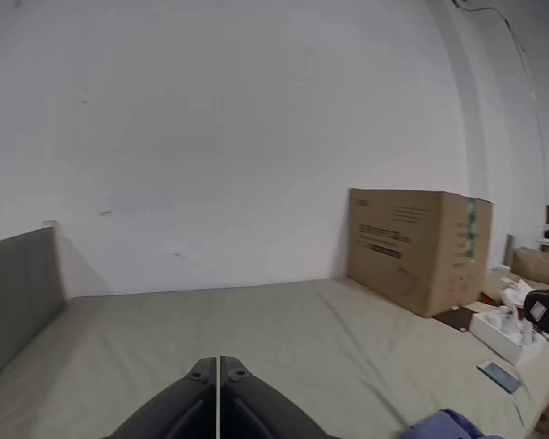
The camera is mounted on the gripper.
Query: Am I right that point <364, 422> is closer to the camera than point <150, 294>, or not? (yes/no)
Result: Yes.
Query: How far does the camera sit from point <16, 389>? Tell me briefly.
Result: Point <16, 389> sits 279 mm from the camera.
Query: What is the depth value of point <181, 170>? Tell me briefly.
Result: The camera sees point <181, 170> at a depth of 1068 mm.
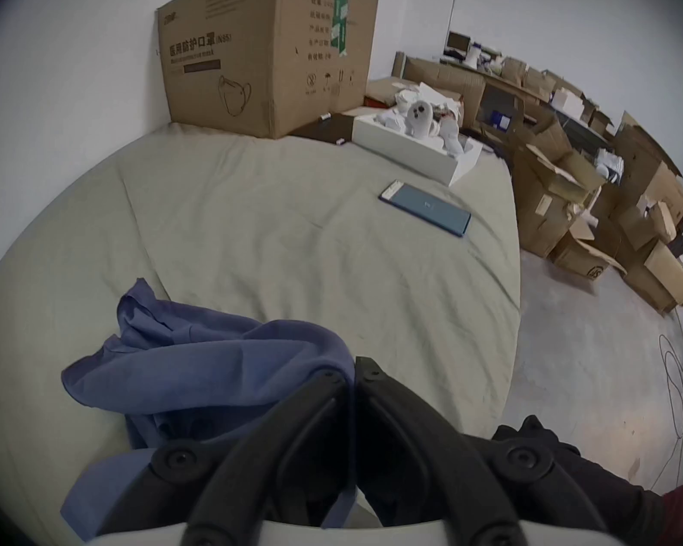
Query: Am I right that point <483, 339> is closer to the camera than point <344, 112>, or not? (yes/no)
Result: Yes.
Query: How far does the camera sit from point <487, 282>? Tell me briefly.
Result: Point <487, 282> sits 307 mm from the camera.
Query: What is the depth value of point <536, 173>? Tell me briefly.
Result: The camera sees point <536, 173> at a depth of 817 mm.
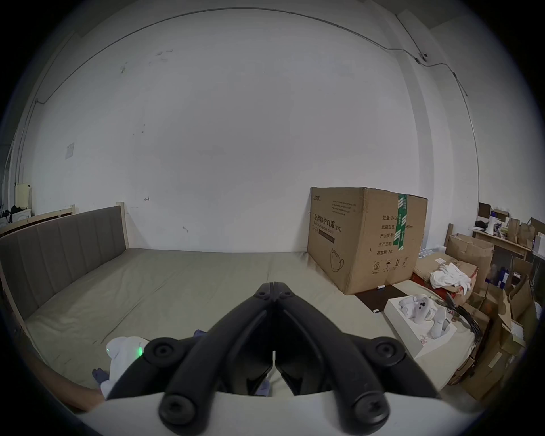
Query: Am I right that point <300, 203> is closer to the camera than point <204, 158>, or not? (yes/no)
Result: No.
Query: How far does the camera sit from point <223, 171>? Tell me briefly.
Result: Point <223, 171> sits 1039 mm from the camera.
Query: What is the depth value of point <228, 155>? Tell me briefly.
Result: The camera sees point <228, 155> at a depth of 1025 mm.
